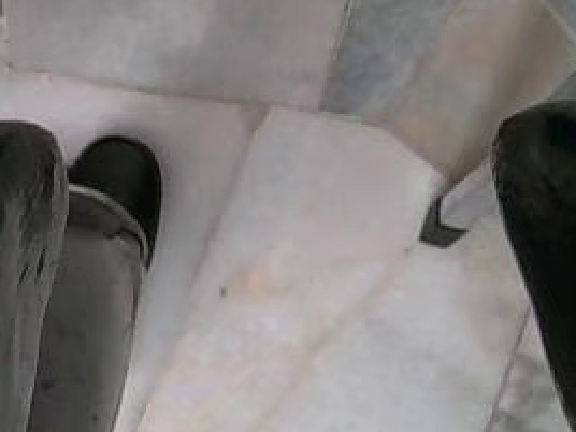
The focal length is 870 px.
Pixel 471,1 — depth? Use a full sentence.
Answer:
From where the picture was taken, pixel 471,1 is about 62.7 cm away.
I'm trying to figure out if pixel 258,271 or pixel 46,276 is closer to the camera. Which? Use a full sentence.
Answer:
In the depth comparison of pixel 258,271 and pixel 46,276, the closer one is pixel 46,276.
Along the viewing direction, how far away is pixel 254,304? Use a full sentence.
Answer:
By my estimate, pixel 254,304 is 64.5 cm from the camera.
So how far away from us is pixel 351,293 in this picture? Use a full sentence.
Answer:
The depth of pixel 351,293 is 65.2 cm.
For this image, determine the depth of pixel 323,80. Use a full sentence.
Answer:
By my estimate, pixel 323,80 is 62.2 cm from the camera.
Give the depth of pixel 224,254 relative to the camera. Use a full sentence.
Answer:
Measured from the camera, pixel 224,254 is 63.6 cm away.
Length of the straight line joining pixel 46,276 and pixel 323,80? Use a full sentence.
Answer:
The vector from pixel 46,276 to pixel 323,80 has a length of 54.2 cm.
